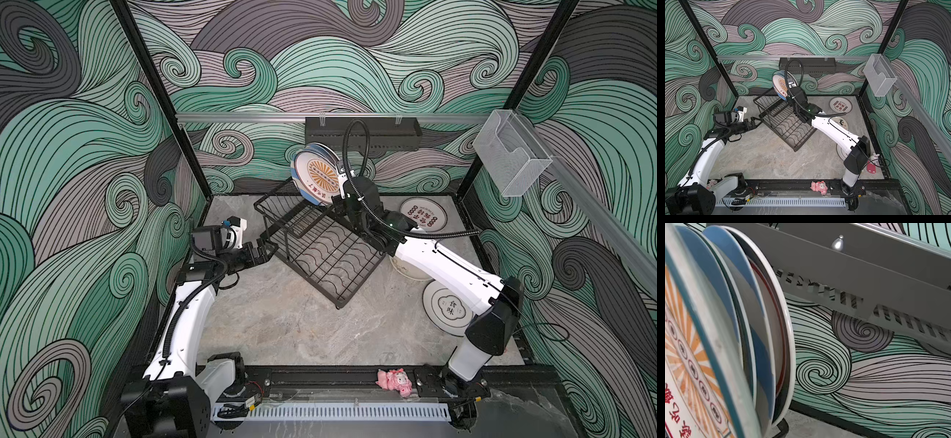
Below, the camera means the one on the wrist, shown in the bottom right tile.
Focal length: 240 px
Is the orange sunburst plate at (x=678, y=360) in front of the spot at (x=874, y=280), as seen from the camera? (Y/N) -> Y
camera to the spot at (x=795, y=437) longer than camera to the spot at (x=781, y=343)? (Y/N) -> Y
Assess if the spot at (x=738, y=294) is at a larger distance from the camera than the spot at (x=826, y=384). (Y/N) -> N
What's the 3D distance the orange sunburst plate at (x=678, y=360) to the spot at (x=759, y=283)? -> Roughly 7.7 cm
